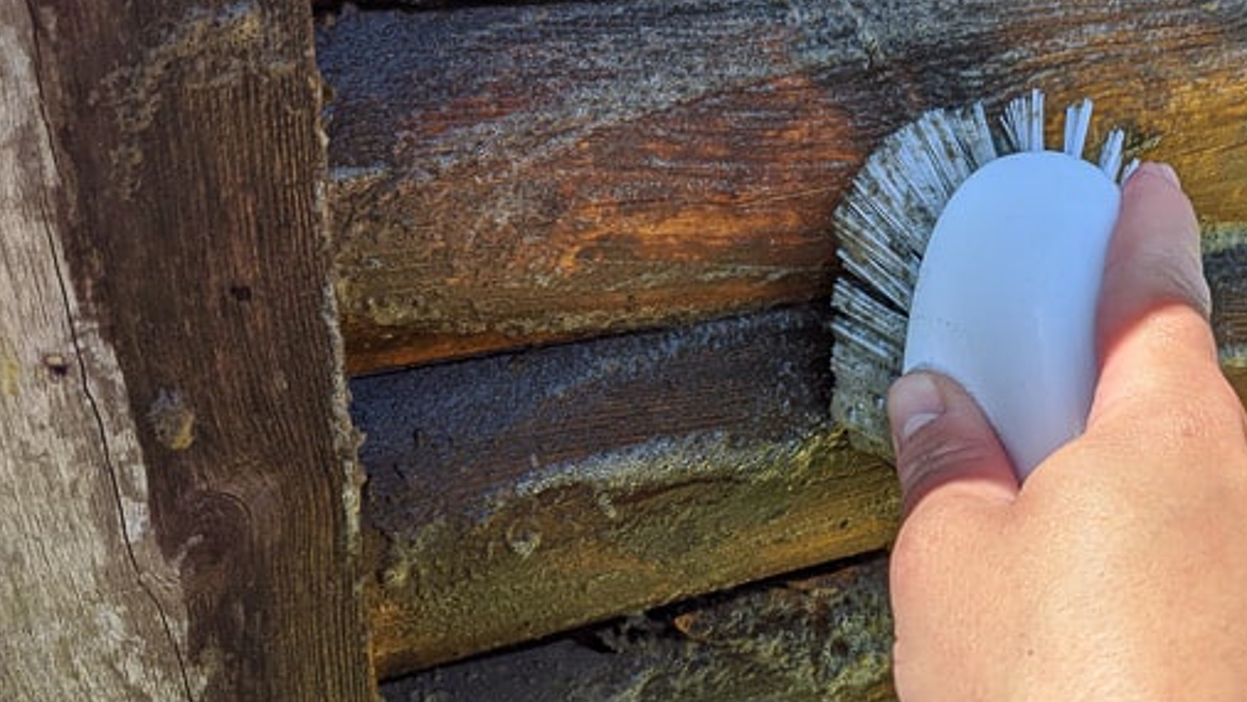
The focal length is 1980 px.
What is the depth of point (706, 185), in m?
0.406
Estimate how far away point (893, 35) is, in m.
0.422
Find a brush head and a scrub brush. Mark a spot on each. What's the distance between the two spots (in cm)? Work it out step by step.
Brush head: pixel (905, 235), depth ≈ 42.8 cm
Scrub brush: pixel (979, 291), depth ≈ 41.3 cm
Offset across the image ≈ 1.9 cm
Depth offset = 42.8 - 41.3 = 1.5 cm
Total distance = √(offset across the image² + depth offset²) = √(1.9² + 1.5²) = 2.4 cm
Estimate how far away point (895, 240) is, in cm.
42.9
